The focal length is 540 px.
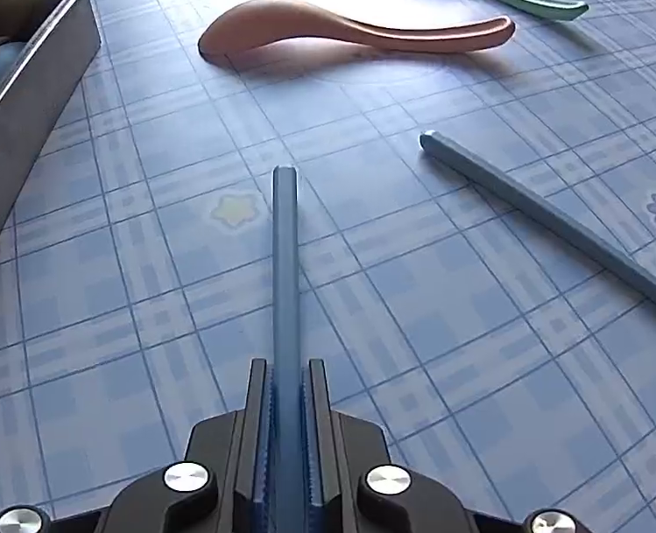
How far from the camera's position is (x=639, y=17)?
27.6cm

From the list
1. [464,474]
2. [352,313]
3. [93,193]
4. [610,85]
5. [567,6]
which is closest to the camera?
[464,474]

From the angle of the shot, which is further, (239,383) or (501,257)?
(501,257)

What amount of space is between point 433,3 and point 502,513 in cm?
25.2

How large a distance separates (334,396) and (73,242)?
0.098 metres

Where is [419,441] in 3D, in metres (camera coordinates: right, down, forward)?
(0.023, 0.043, 0.127)

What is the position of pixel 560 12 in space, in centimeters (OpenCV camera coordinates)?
(12.8, -13.3, 24.8)

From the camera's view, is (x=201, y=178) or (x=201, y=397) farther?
(x=201, y=178)

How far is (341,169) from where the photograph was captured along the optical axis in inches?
7.24

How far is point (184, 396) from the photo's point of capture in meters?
0.133

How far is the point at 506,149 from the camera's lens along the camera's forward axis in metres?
0.192

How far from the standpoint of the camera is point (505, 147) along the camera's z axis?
0.632 ft

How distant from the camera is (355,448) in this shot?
0.089 meters

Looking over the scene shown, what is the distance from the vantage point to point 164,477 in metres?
0.076

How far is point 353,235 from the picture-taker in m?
0.166

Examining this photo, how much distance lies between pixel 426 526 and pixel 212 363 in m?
0.085

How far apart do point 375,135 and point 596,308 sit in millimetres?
100

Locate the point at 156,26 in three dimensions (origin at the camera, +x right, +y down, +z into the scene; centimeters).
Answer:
(-8.8, -12.4, 25.0)

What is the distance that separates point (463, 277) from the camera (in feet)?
0.513

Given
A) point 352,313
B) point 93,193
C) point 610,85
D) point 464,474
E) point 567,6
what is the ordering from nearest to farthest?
point 464,474
point 352,313
point 93,193
point 610,85
point 567,6

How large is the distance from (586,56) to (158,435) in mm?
256

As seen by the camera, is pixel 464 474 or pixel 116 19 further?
pixel 116 19

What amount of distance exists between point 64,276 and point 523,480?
0.472ft
